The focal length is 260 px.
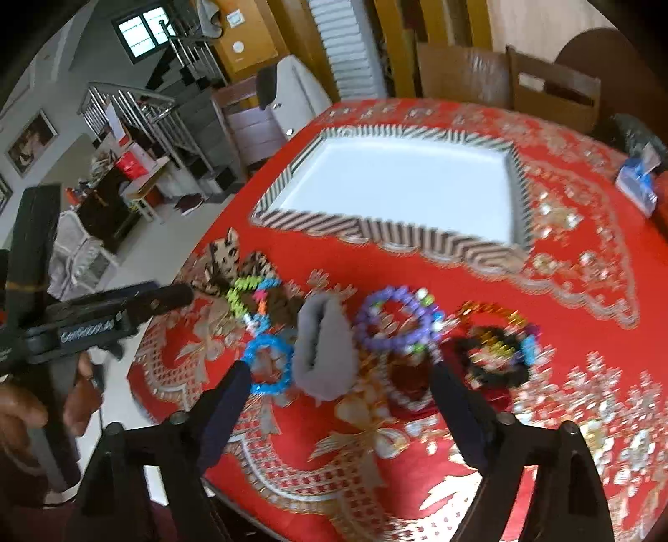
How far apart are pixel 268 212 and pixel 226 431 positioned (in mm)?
278

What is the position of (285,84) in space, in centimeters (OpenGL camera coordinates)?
(-18.3, 75.8, -67.4)

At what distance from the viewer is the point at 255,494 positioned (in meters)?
0.17

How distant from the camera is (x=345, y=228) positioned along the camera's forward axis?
278 mm

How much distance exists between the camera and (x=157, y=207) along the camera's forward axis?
94.74 inches

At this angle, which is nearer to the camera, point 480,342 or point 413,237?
point 480,342

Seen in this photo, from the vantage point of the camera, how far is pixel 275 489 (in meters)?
0.17

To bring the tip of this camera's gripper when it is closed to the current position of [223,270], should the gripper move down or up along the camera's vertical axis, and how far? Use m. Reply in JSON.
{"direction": "up", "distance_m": 0.059}

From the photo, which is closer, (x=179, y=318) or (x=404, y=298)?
(x=404, y=298)

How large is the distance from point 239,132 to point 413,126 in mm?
814

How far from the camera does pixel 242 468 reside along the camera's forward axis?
19.0cm

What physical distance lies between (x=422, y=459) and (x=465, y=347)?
0.316ft

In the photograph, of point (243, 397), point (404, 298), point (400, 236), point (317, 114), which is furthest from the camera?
point (317, 114)

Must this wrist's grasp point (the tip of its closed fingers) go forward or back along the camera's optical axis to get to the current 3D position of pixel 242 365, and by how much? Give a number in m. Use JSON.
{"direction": "back", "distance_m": 0.026}

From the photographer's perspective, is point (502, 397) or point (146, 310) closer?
point (146, 310)

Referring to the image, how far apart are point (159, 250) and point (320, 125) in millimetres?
2033

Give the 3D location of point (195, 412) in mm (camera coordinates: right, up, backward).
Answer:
(-49, -41, -73)

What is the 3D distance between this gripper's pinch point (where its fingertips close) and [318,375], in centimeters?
5.7

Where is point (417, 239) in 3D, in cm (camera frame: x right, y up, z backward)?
(8.0, 5.6, -24.5)

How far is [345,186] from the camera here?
0.34 metres

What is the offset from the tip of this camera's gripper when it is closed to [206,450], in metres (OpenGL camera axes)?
(-0.043, -0.013, 0.065)

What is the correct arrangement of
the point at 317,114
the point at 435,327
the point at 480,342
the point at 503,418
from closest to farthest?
the point at 503,418 → the point at 480,342 → the point at 435,327 → the point at 317,114

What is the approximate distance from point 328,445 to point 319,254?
0.657 ft

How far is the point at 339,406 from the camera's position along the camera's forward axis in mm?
203

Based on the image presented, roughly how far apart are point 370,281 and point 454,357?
0.371ft

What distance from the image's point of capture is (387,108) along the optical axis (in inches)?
19.01

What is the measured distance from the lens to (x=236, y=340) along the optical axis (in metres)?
0.26
